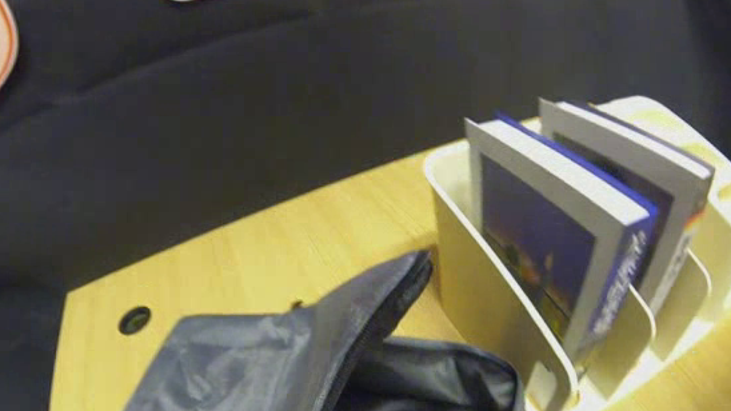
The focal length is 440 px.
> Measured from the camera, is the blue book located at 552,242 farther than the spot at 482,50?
no
